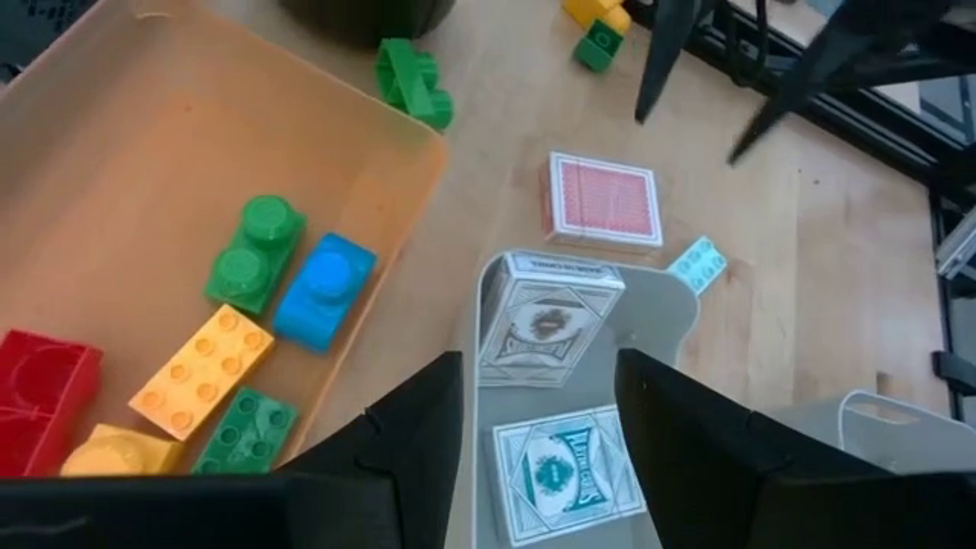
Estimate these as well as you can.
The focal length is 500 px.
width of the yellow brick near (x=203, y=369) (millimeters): 33
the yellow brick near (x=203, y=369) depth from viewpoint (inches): 9.7
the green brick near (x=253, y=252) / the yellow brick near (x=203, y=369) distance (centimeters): 6.4
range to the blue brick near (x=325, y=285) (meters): 0.247
